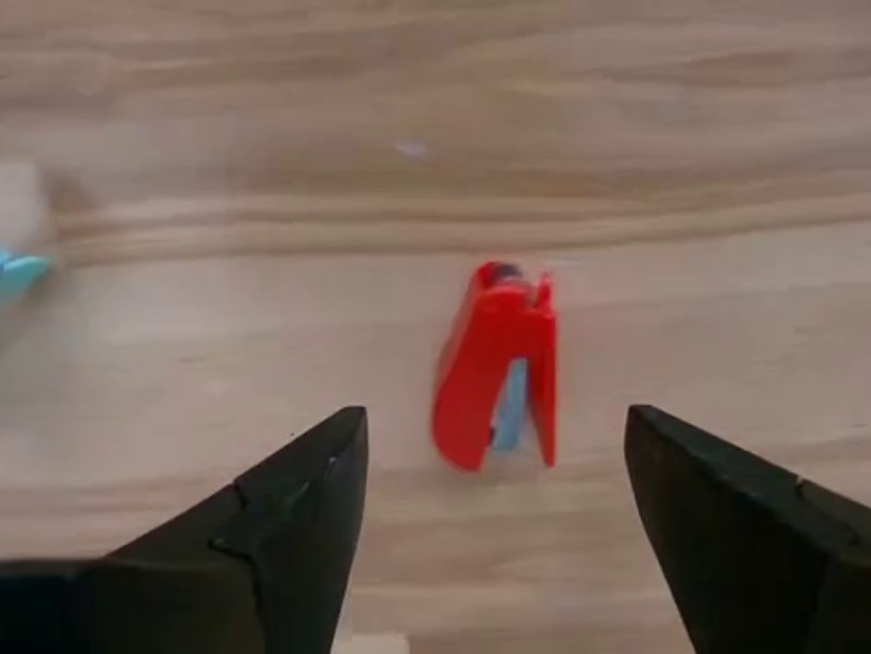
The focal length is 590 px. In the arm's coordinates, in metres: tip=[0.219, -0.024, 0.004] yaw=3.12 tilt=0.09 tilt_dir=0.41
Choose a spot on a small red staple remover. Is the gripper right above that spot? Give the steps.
Small red staple remover: pixel (494, 389)
Spot straight below the gripper: (505, 390)
Error right in the image ≈ -0.002 m
Error up in the image ≈ 0.000 m
Image right, in the arm's axes = (cos(yaw), sin(yaw)) = (cos(3.12), sin(3.12)) = (-1.000, 0.022)
Image up, in the arm's axes = (-sin(yaw), cos(yaw)) = (-0.022, -1.000)
Move = error right · image right + error up · image up = -0.002 · (-1.000, 0.022) + 0.000 · (-0.022, -1.000) = (0.002, 0.000) m
Target = tip + move = (0.219, -0.024) + (0.002, 0.000) = (0.221, -0.024) m
Distance to move = √(0.002² + 0.000²) = 0.002 m
Lined up (within 0.02 m)? 0.002 < 0.02, so yes
